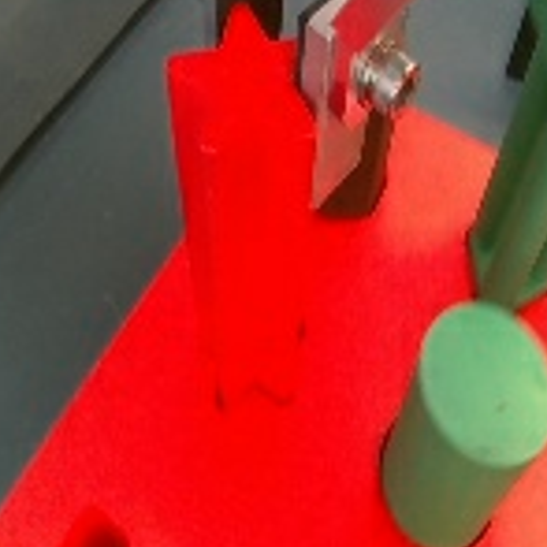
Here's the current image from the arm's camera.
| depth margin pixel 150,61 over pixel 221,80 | 215 mm. |
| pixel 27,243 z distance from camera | 278 mm. |
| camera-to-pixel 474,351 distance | 145 mm. |
